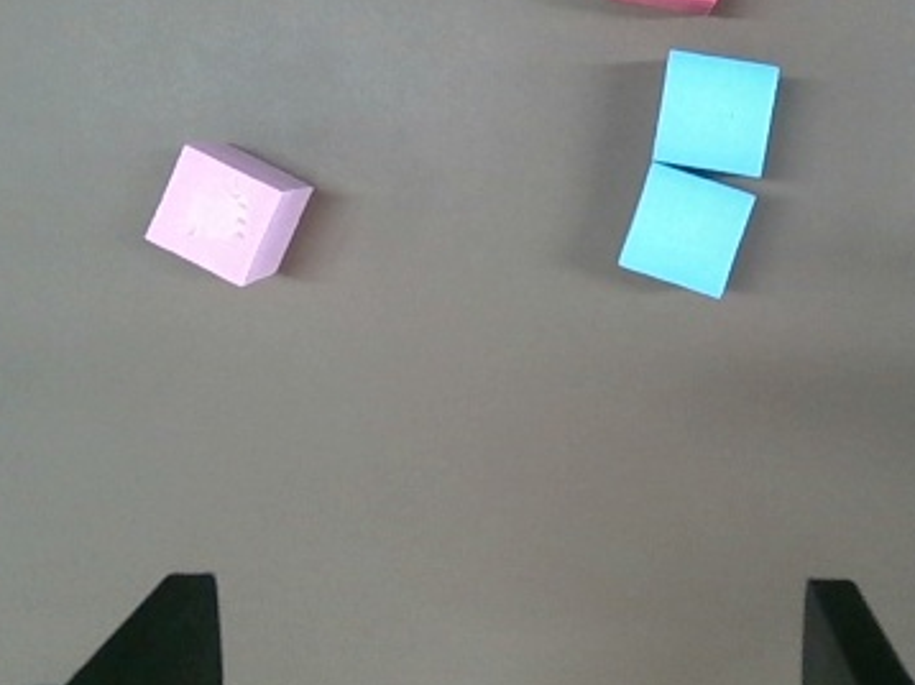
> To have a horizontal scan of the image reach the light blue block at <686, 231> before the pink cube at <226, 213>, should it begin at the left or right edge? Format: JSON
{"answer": "right"}
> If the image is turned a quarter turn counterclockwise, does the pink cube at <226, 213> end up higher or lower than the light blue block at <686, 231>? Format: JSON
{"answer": "lower"}
